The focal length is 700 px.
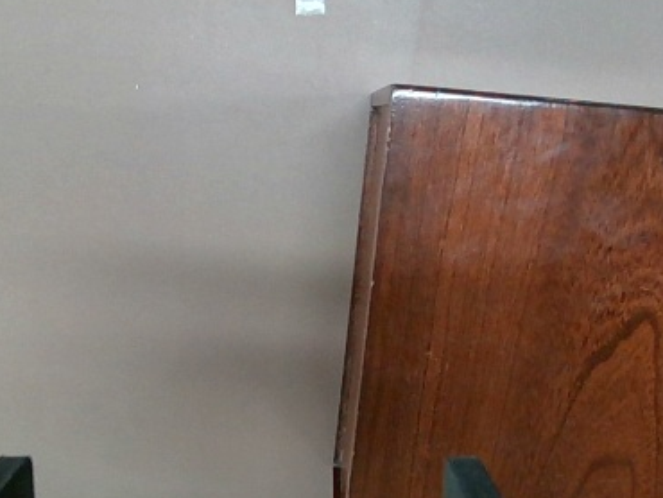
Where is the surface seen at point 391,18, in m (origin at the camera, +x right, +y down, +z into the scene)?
(0.050, -0.192, 0.574)

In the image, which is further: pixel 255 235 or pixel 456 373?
pixel 255 235

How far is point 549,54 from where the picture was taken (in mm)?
583

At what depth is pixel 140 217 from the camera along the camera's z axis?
60.1 centimetres

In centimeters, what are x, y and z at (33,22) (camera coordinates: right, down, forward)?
(-25.5, -19.4, 56.8)

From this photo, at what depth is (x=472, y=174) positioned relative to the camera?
0.391m

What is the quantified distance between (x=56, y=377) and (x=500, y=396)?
1.349 ft

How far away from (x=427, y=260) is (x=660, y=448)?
0.581 ft

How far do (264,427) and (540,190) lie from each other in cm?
36.1

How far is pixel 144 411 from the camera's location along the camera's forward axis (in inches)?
24.99

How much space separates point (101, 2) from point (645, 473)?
0.528m

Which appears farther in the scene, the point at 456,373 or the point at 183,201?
the point at 183,201

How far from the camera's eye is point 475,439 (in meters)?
0.420

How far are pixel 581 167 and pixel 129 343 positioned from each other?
16.37 inches

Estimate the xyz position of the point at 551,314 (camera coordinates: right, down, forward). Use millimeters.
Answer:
(124, 37, 407)

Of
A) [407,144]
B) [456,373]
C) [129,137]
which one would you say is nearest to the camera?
[407,144]

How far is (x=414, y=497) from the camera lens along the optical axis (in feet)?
1.398

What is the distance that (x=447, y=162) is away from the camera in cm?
39.0

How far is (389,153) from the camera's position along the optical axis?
1.275 ft

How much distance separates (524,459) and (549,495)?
2.7 centimetres

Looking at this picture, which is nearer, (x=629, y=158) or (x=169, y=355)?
(x=629, y=158)

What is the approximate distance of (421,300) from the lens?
0.404 metres

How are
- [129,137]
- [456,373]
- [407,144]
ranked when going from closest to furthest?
[407,144], [456,373], [129,137]
